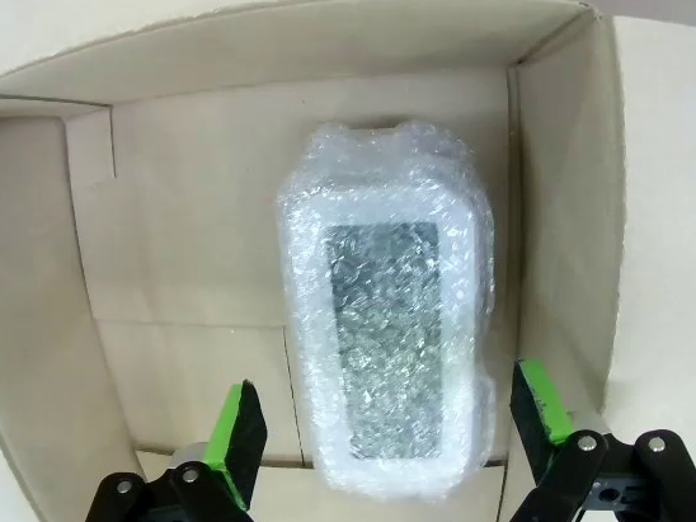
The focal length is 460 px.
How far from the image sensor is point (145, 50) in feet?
0.438

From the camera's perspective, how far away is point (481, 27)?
5.08 inches

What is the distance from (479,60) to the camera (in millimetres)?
173

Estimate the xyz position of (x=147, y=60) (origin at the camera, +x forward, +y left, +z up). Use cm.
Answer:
(14.5, 7.3, 7.3)

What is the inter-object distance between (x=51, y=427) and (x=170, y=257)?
12.1 centimetres

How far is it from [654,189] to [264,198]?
0.174 metres

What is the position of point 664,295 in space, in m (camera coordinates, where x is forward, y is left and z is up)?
(0.107, -0.089, -0.009)

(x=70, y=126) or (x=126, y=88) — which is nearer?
(x=126, y=88)

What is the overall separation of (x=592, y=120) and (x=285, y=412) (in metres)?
0.219

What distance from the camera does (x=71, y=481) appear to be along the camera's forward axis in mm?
214

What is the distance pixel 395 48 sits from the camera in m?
0.156

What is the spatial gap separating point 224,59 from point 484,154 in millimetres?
122

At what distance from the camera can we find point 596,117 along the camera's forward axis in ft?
0.370

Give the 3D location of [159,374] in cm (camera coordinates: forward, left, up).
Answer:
(26.2, 11.7, -6.9)

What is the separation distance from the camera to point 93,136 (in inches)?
8.93

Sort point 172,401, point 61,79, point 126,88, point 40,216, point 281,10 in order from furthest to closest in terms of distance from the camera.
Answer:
point 172,401, point 40,216, point 126,88, point 61,79, point 281,10

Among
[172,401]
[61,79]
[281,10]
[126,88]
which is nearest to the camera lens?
[281,10]

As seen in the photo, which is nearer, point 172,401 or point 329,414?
point 329,414

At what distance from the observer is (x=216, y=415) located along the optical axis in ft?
0.867

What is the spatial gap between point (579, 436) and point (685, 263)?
58mm

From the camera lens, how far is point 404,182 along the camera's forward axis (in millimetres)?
160
